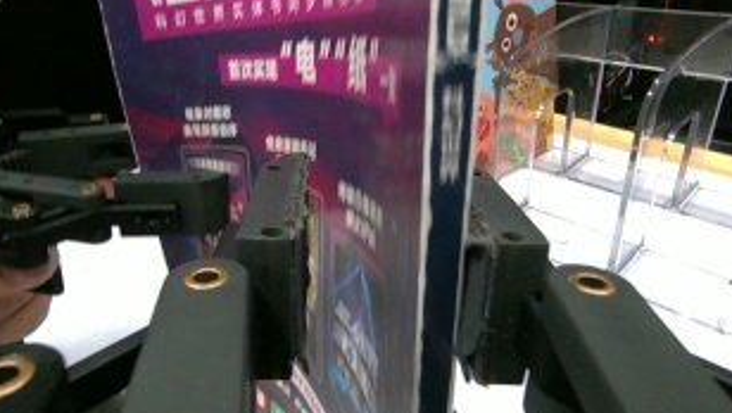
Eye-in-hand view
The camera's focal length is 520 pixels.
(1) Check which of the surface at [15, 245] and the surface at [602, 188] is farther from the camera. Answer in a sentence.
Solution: Between the surface at [15, 245] and the surface at [602, 188], the greater distance from the camera belongs to the surface at [602, 188].
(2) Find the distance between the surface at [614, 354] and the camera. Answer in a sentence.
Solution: The camera's distance to the surface at [614, 354] comes out to 0.062 m.
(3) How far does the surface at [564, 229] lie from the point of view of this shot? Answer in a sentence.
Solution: The depth of the surface at [564, 229] is 0.361 m.
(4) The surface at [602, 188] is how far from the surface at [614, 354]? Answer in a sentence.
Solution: The surface at [602, 188] lies at a distance from the surface at [614, 354] of about 0.373 m.
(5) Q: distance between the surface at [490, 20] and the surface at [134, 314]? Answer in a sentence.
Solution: Taking depth into account, the surface at [490, 20] and the surface at [134, 314] are 0.304 m apart.
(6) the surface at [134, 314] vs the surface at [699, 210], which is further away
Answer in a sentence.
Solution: Of the surface at [134, 314] and the surface at [699, 210], the more remote from the camera is the surface at [699, 210].
